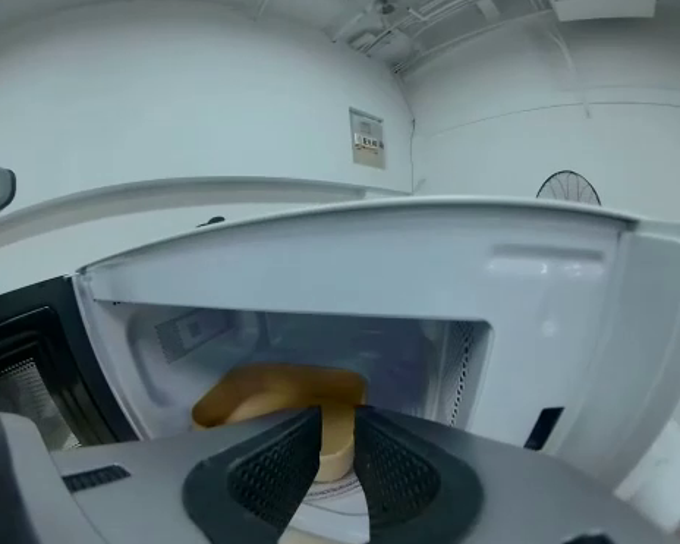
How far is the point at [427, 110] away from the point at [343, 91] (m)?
1.04 m
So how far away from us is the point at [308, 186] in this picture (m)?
1.95 m
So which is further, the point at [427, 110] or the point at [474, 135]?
the point at [427, 110]
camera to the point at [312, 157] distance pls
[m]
1.77 m
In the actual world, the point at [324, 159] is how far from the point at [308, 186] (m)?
0.28 m
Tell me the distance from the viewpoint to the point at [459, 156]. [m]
2.07 m
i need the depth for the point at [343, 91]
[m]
1.84 m
